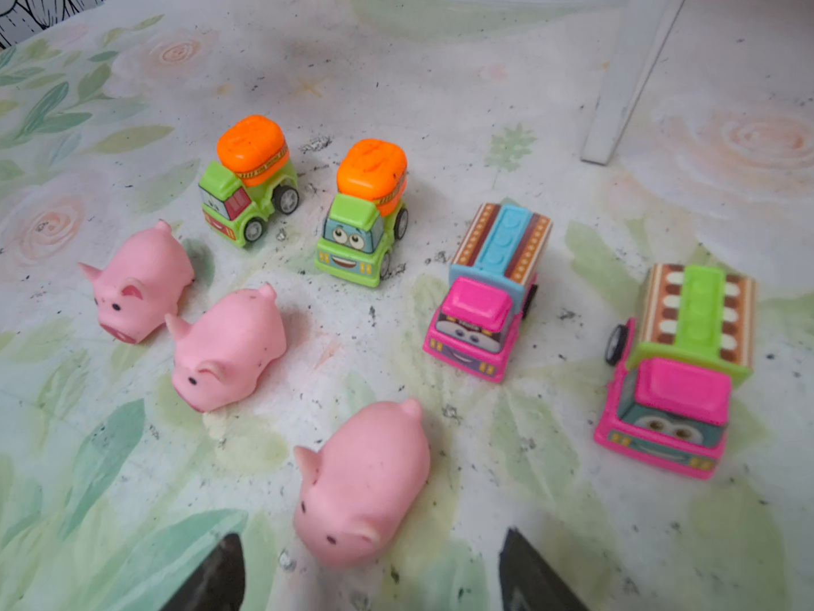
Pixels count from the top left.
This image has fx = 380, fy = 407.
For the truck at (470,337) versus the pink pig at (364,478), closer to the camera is the pink pig.
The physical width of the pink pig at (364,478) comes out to 3.5 centimeters.
